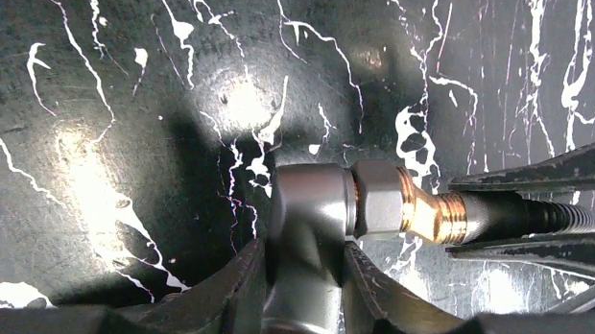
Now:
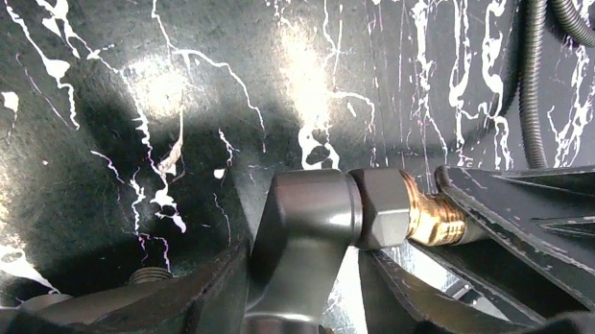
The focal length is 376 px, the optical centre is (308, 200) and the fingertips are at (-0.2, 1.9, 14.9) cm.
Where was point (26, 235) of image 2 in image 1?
[135, 185]
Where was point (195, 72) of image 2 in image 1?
[303, 44]
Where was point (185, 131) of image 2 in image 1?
[287, 102]
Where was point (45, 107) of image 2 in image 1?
[168, 66]
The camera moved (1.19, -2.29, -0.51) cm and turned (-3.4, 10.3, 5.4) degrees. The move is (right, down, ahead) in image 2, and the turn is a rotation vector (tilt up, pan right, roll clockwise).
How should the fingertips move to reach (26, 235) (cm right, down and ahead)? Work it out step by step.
Same point in image 1: (135, 185)
Lens distortion: small
Without the rotation = (135, 185) rotated by (3.4, -10.3, -5.4) degrees = (42, 181)
Shift in y = 181 - 235 = -54 px
Pixels from centre = 181 - 200 = -19 px
Depth = (focal length * move down - pixels from centre * move ahead) / shift = (376 * (-2.29) - (-19) * (-0.51)) / (-54) = (-861.04 - 9.69) / (-54) = -870.73 / (-54) = 16.1 cm
Right of the camera ~ -12.3 cm
Down from the camera ~ 1.5 cm
Offset = (right, down, depth) - fingertips = (-12.3, 1.5, 16.1) - (-0.2, 1.9, 14.9) = (-12.1, -0.4, 1.2) cm
Between the fingers? no
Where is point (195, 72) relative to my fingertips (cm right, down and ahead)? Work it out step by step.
Same point in image 1: (303, 44)
Lens distortion: small
Without the rotation = (303, 44) rotated by (3.4, -10.3, -5.4) degrees = (217, 18)
Shift in y = 18 - 72 = -54 px
Pixels from centre = 18 - 200 = -182 px
Depth = (focal length * move down - pixels from centre * move ahead) / shift = (376 * (-2.29) - (-182) * (-0.51)) / (-54) = (-861.04 - 92.82) / (-54) = -953.86 / (-54) = 17.7 cm
Right of the camera = (x - centre x) * depth / focal length = (195 - 308) * 17.7 / 376 = -5.3 cm
Down from the camera = (y - centre y) * depth / focal length = (72 - 200) * 17.7 / 376 = -6.0 cm
Offset = (right, down, depth) - fingertips = (-5.3, -6.0, 17.7) - (-0.2, 1.9, 14.9) = (-5.1, -7.9, 2.8) cm
Between the fingers? no
